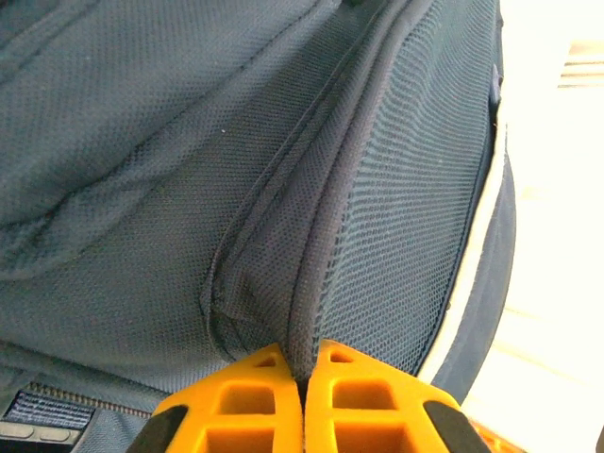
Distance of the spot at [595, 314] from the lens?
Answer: 61.7 cm
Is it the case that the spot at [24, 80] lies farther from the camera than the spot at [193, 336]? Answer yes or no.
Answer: No
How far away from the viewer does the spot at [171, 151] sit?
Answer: 9.9 cm
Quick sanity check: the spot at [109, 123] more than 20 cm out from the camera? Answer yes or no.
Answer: No
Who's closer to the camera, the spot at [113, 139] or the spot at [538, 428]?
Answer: The spot at [113, 139]
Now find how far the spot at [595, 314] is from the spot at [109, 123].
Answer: 77.9 cm
